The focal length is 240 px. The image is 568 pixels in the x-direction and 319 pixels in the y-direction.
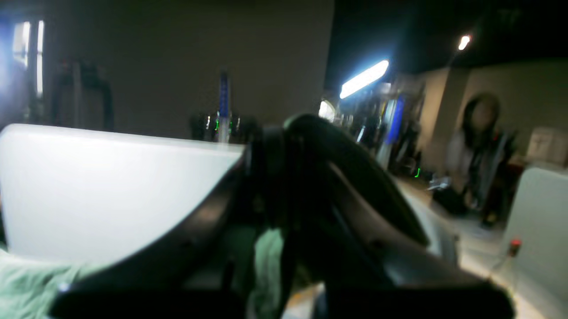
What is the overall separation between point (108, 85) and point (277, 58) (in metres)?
1.649

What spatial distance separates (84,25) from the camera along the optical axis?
2.173 metres

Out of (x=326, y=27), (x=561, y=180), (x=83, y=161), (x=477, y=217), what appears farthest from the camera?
(x=326, y=27)

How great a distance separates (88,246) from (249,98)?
210.3cm

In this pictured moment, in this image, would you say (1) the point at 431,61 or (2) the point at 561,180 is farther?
(1) the point at 431,61

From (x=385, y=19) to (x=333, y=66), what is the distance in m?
0.763

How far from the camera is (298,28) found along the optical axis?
247.5 cm

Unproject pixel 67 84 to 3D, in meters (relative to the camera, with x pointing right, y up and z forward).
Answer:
(-2.009, 0.695, 2.223)

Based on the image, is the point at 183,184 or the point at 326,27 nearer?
the point at 183,184

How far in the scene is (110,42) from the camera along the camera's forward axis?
7.327 feet

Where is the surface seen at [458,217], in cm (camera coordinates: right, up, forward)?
(124.1, -41.4, 172.7)

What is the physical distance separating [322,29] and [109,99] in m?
2.219

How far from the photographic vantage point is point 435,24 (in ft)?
9.096

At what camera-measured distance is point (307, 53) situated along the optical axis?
8.349ft

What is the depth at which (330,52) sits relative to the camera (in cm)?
258.2

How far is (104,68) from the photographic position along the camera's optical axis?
7.427 ft

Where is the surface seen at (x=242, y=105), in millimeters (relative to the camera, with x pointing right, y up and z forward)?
(-437, 566, 2541)

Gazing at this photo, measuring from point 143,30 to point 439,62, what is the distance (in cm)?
325.8

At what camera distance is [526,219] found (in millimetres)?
1003

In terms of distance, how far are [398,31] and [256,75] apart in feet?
5.477

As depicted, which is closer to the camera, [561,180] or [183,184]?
[183,184]

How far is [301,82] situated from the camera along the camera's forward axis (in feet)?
8.512

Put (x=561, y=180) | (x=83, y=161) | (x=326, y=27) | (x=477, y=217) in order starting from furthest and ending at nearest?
(x=326, y=27)
(x=477, y=217)
(x=561, y=180)
(x=83, y=161)
